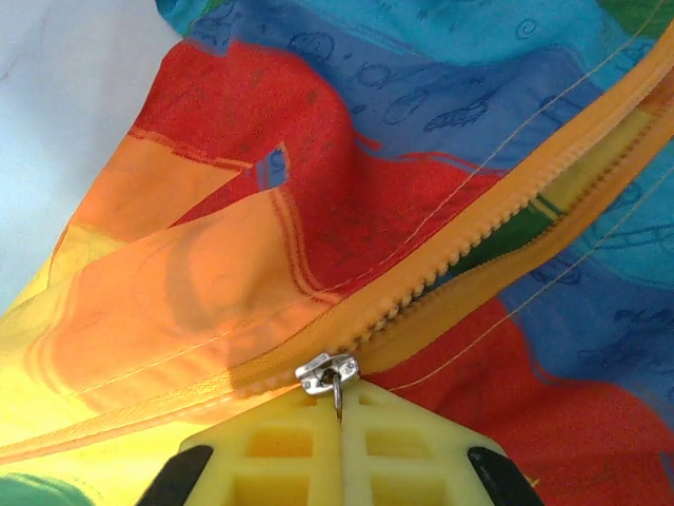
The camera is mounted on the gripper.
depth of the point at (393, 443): 3 inches
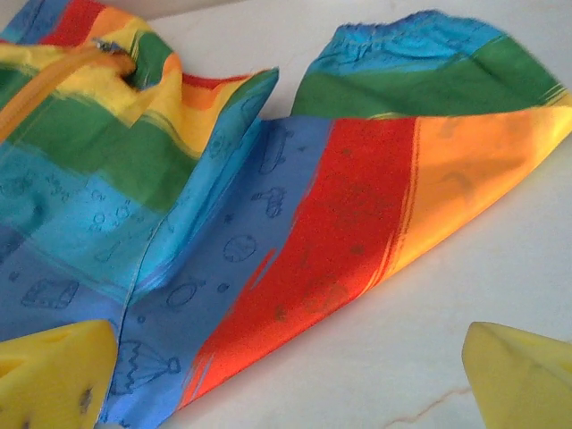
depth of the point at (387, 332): 6 inches
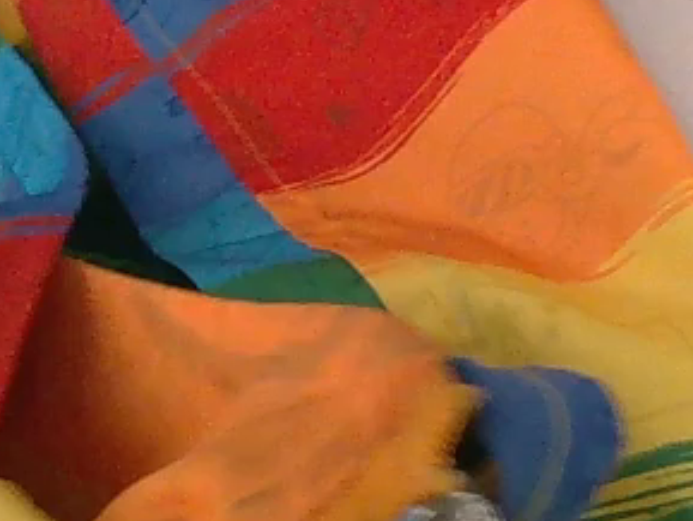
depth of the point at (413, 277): 8 inches
